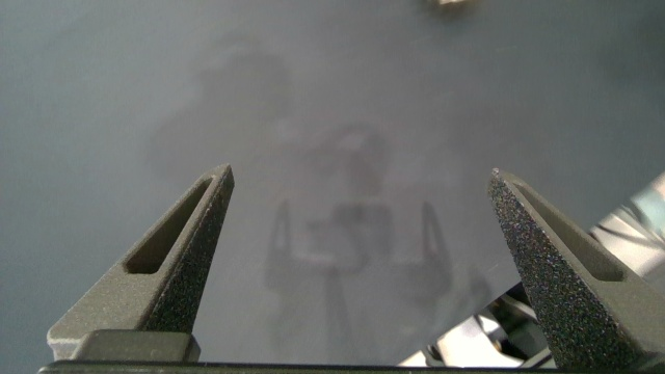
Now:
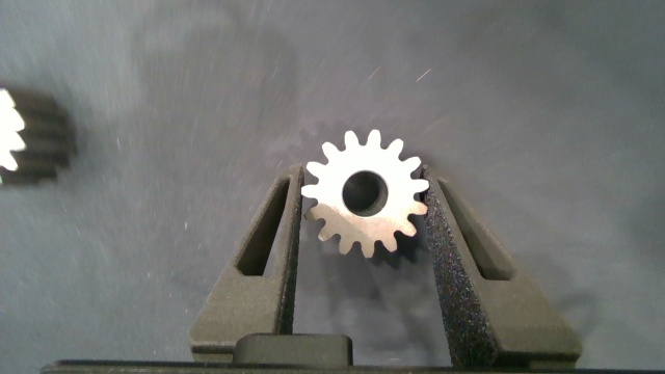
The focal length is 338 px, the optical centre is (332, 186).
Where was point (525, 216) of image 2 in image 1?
[543, 32]
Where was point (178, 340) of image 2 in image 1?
[326, 45]
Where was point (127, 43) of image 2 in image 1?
out of view
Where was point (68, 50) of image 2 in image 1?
out of view
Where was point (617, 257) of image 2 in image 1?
[591, 71]
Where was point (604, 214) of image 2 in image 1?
[589, 44]
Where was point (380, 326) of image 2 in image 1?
[444, 71]
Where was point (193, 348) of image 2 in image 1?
on the gripper
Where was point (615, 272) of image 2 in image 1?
[588, 80]
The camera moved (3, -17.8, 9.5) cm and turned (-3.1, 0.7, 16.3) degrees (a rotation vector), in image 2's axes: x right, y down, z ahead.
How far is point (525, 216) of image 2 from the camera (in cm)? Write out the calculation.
Same point in image 1: (543, 32)
Lens distortion: small
Corrected for the turn = (543, 32) rotated by (3.1, -0.7, -16.3) degrees = (488, -44)
Disparity in y = -44 − 216 = -260 px
Pixels from centre = -44 − 186 = -230 px
Depth = (focal length × move down − pixels from centre × move ahead) / disparity = (338 × (-17.8) − (-230) × 9.5) / (-260) = (-6016.4 − (-2185)) / (-260) = -3831.4 / (-260) = 14.7 cm
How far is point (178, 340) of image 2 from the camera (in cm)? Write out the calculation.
Same point in image 1: (326, 45)
Lens distortion: small
Corrected for the turn = (326, 45) rotated by (3.1, -0.7, -16.3) degrees = (279, 31)
Disparity in y = 31 − 340 = -309 px
Pixels from centre = 31 − 186 = -155 px
Depth = (focal length × move down − pixels from centre × move ahead) / disparity = (338 × (-17.8) − (-155) × 9.5) / (-309) = (-6016.4 − (-1472.5)) / (-309) = -4543.9 / (-309) = 14.7 cm
